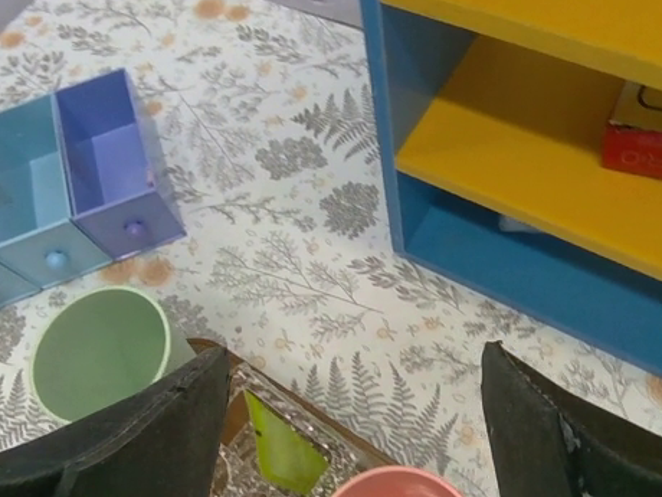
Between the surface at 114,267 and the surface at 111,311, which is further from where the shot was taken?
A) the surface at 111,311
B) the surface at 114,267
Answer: B
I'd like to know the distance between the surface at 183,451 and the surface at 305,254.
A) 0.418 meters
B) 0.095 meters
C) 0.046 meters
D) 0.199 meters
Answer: A
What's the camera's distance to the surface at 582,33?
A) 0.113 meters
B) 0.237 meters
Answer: B
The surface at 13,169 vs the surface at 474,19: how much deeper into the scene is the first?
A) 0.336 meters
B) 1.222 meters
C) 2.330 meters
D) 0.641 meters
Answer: A
